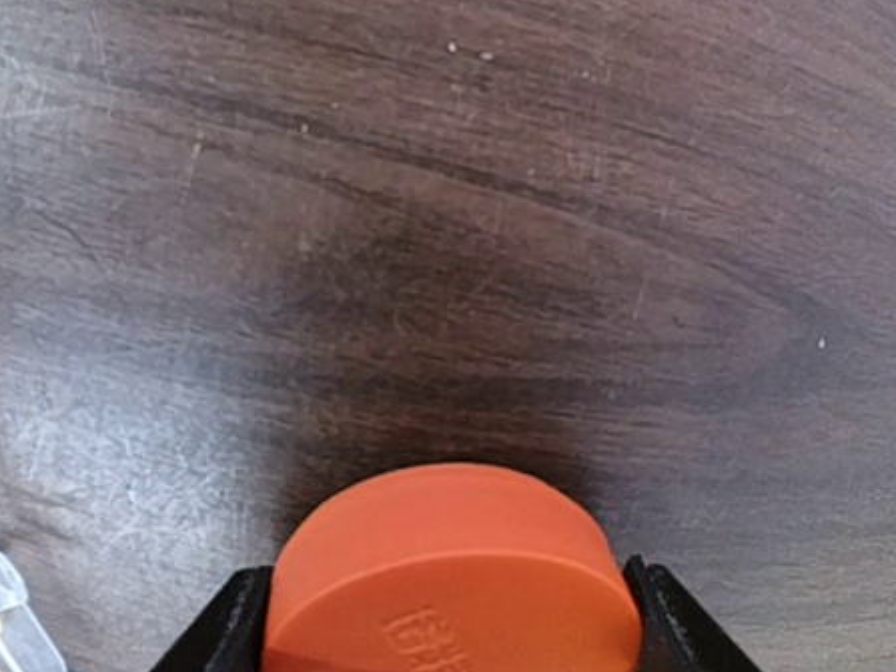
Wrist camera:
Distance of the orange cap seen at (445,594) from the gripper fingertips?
2.5 cm

